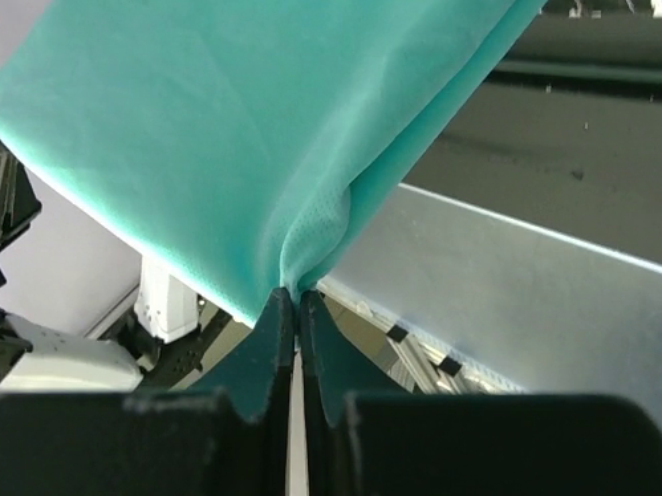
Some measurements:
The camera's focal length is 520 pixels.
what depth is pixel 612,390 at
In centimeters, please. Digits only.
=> 48.7
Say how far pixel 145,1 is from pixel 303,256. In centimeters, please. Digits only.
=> 17.8
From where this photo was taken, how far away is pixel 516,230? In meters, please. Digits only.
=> 0.400
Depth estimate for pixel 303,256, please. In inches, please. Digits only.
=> 5.3
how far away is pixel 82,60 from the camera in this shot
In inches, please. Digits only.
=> 9.2
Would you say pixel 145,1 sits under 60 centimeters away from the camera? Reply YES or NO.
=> YES
